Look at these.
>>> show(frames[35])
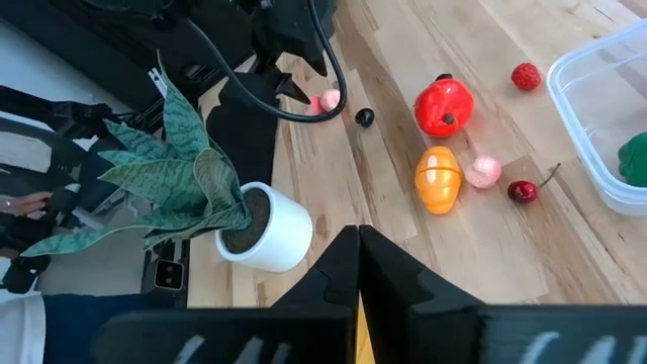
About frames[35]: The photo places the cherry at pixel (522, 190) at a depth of 28.6 centimetres.
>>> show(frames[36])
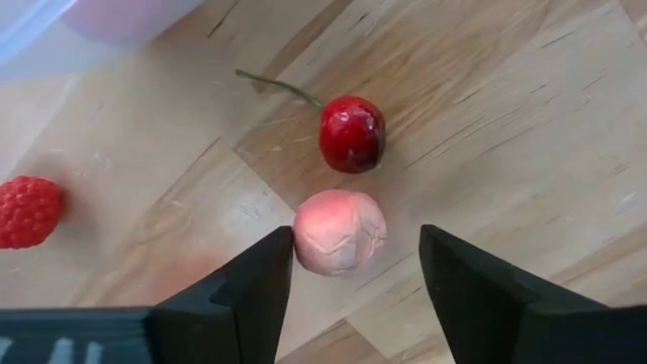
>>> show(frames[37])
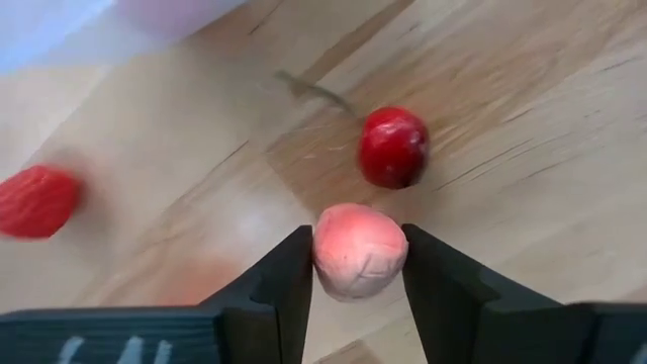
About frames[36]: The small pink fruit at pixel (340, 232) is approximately 2.9 centimetres in width.
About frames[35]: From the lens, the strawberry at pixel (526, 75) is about 32.7 centimetres away.
